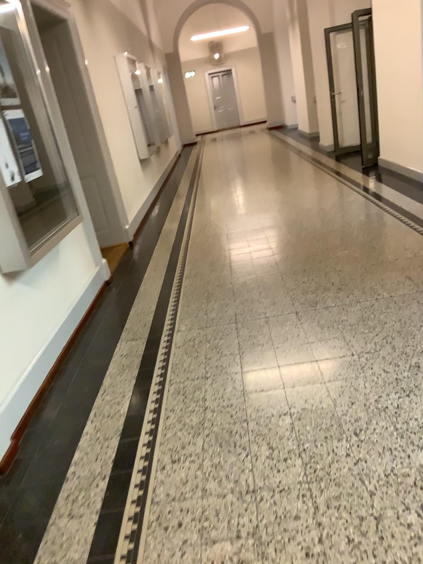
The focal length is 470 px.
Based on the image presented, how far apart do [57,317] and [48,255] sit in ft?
1.34

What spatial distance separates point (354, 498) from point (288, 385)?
0.74 meters

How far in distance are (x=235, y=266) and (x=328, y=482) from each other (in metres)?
2.48

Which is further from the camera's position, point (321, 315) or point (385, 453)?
point (321, 315)

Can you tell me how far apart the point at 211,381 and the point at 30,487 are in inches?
38.8

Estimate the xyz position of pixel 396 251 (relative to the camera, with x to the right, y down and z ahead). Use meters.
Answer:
(1.47, -0.23, 3.76)

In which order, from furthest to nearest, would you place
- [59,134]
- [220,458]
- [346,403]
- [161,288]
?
[161,288], [59,134], [346,403], [220,458]

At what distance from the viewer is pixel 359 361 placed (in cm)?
244

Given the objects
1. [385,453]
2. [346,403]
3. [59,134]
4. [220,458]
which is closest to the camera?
[385,453]

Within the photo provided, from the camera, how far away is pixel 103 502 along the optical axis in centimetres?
186

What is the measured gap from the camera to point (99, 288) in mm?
4148

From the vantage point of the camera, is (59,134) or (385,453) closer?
(385,453)

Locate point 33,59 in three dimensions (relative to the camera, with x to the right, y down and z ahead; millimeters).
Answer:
(-1181, -1455, 3096)

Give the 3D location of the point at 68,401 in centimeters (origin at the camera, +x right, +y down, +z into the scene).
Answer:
(-79, 66, 259)

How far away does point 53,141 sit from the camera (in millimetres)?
3289

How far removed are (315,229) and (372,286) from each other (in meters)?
1.55

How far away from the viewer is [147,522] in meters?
1.74

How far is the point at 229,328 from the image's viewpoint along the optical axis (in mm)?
3051

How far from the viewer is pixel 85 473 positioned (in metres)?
2.02

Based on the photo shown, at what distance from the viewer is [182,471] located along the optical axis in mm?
1934

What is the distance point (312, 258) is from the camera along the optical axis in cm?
394

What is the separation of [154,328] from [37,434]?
1117 millimetres
